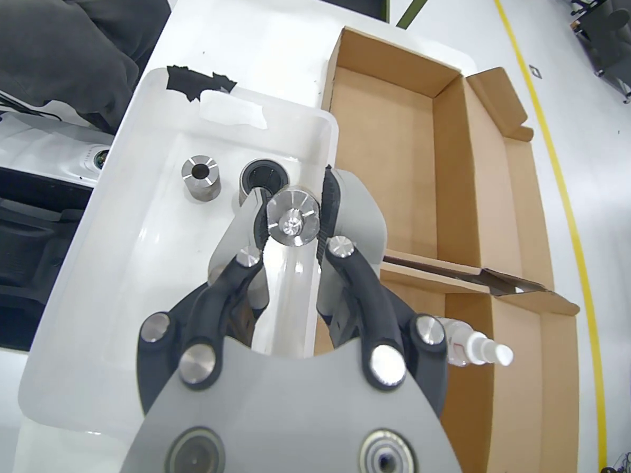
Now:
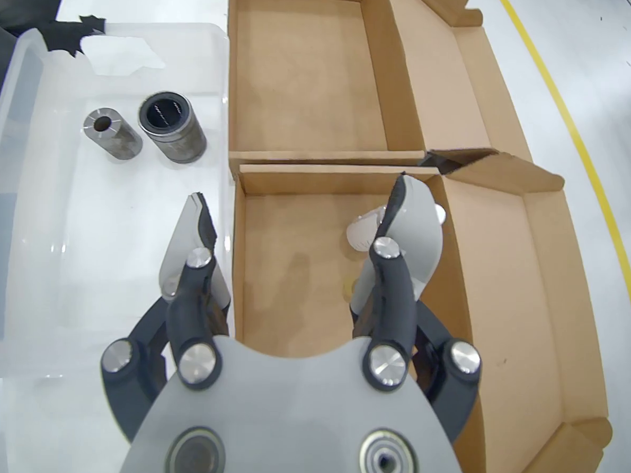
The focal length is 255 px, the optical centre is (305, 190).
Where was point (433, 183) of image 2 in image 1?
[484, 301]
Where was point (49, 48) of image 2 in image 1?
[168, 87]
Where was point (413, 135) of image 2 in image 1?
[470, 248]
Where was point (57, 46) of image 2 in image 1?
[178, 88]
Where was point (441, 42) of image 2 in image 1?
[496, 154]
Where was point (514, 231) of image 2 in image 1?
[531, 350]
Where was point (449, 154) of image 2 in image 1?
[500, 277]
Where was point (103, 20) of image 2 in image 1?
[234, 83]
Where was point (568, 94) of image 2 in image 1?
[576, 197]
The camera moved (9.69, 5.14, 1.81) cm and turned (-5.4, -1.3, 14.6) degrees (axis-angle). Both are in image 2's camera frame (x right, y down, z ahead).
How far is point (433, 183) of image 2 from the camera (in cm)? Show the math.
Match in image 1: (484, 301)
Lens distortion: too large to triangulate
Depth ~ 27.7 cm
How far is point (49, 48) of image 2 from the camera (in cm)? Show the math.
Match in image 1: (168, 87)
Lens distortion: too large to triangulate
Depth ~ 23.6 cm
